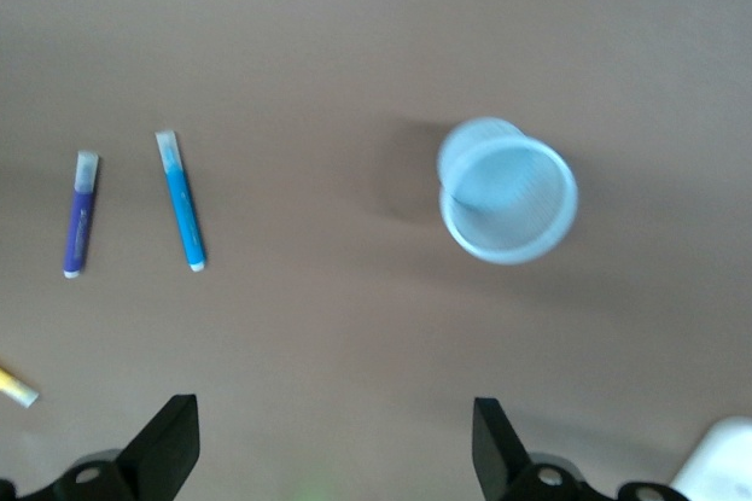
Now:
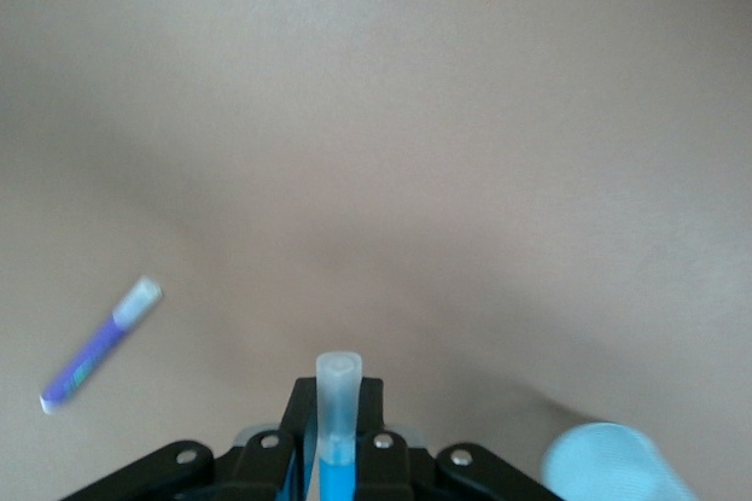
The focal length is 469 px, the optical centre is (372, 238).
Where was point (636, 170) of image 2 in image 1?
out of view
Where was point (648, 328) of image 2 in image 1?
[468, 23]
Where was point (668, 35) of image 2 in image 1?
out of view
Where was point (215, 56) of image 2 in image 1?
out of view
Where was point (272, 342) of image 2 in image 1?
[192, 161]
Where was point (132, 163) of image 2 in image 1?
[25, 62]
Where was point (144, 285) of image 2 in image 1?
[83, 155]
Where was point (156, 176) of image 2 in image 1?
[47, 65]
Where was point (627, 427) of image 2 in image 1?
[488, 118]
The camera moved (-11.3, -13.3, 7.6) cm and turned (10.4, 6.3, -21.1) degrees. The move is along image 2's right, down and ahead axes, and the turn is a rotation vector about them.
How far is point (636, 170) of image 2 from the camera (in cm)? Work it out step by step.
Match in image 1: out of view, so can't triangulate
Depth ≈ 29.8 cm
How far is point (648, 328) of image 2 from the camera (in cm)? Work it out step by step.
Match in image 1: (468, 23)
Lens distortion: small
Without the rotation = (468, 23) rotated by (-10.4, -6.3, 21.1) degrees = (463, 156)
Disparity in x = 463 - 648 = -185 px
Pixels from centre = 463 - 372 = 91 px
Depth = (focal length · move right - pixels from centre · move ahead) / disparity = (469 · (-11.3) - 91 · 7.6) / (-185) = (-5299.7 - 691.6) / (-185) = -5991.3 / (-185) = 32.4 cm
